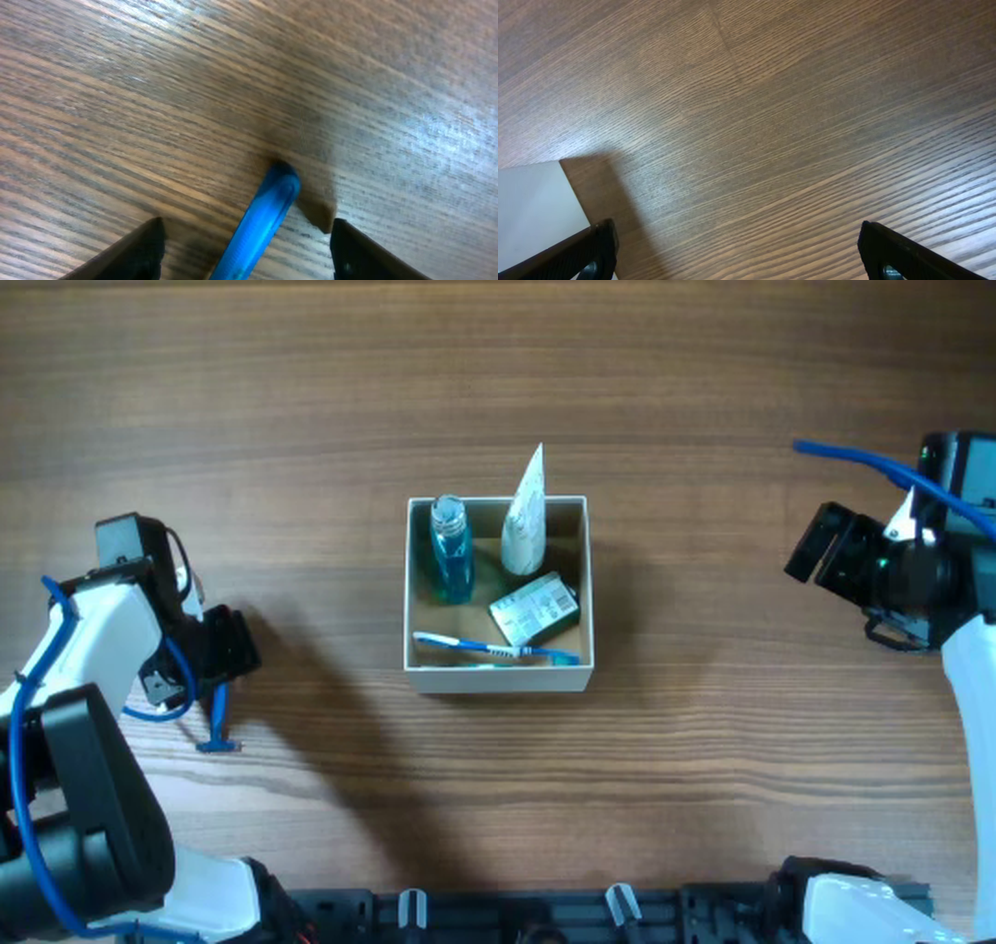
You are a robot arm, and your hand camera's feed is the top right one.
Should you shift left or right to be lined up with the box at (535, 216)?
left

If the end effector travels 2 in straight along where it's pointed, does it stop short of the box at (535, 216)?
Yes.

